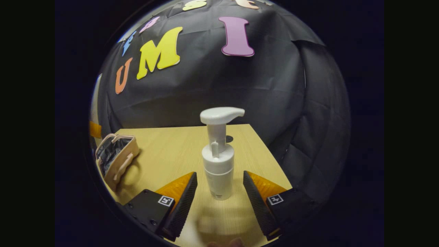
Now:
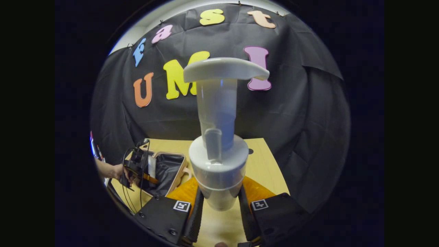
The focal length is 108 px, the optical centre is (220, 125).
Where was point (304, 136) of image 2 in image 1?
[304, 122]
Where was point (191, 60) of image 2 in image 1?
[164, 37]
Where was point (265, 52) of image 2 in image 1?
[244, 21]
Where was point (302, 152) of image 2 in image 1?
[303, 144]
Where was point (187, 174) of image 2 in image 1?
[134, 165]
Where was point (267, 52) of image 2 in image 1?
[246, 21]
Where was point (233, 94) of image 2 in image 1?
moved
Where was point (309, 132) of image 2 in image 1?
[310, 117]
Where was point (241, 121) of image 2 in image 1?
[218, 99]
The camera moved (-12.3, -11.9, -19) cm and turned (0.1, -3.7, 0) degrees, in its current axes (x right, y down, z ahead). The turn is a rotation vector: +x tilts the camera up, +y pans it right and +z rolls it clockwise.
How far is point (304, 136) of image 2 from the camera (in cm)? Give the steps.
Same point in image 1: (304, 122)
Lens distortion: too large to triangulate
Estimated depth ≈ 68.3 cm
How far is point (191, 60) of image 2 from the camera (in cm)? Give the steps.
Same point in image 1: (164, 37)
Lens distortion: too large to triangulate
Estimated depth ≈ 57.2 cm
